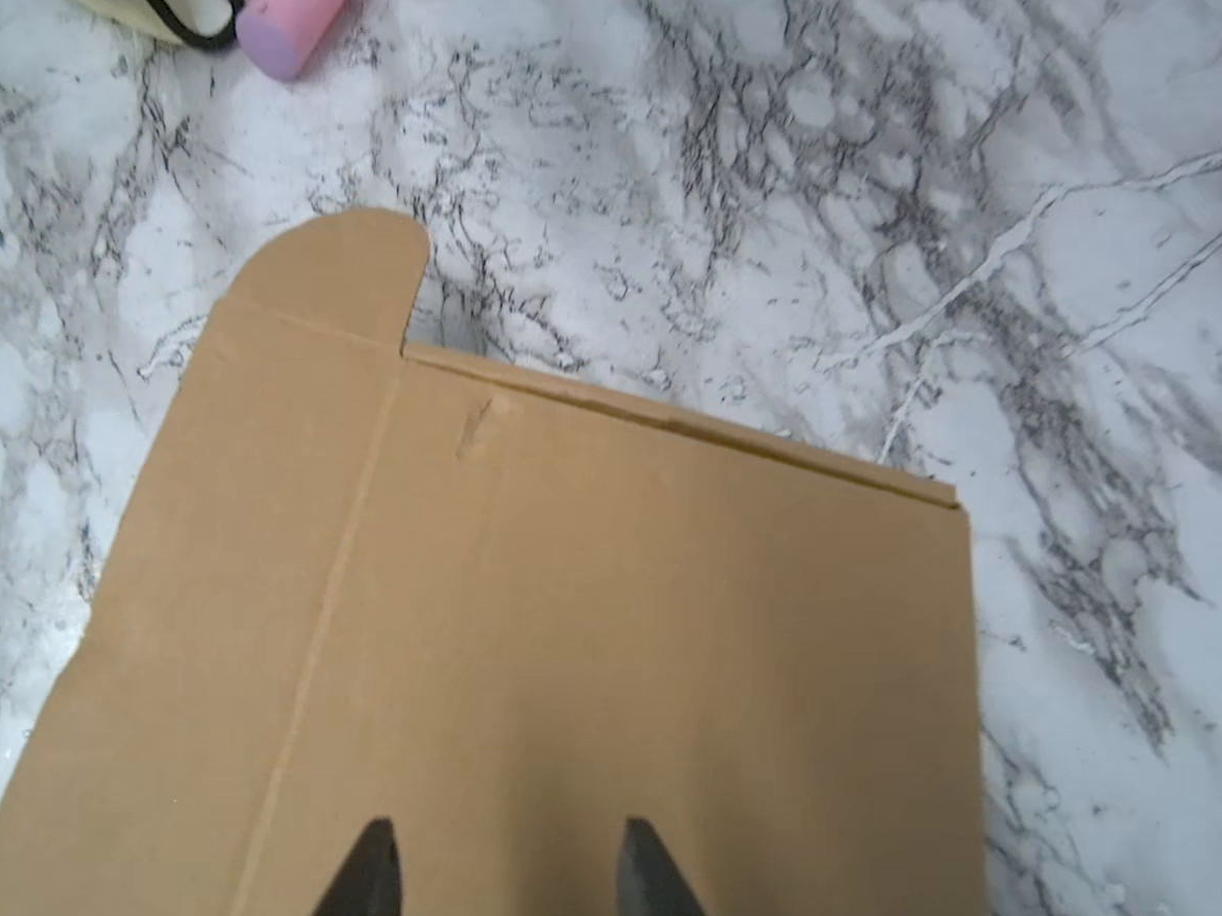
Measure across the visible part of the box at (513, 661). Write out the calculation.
Actual size ~ 20.3 cm
Edge pixels: (70, 661), (973, 661)
Size in pixels = 973 - 70 = 903 px
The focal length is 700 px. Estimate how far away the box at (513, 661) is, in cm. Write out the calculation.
Depth = focal length * actual size / size in pixels = 700 * 20.3 / 903 = 15.7 cm
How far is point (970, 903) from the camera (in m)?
0.149
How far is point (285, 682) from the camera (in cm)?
14.6
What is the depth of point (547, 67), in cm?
29.3
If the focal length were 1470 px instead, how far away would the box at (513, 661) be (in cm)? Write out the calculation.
Depth = focal length * actual size / size in pixels = 1470 * 20.3 / 903 = 33.0 cm
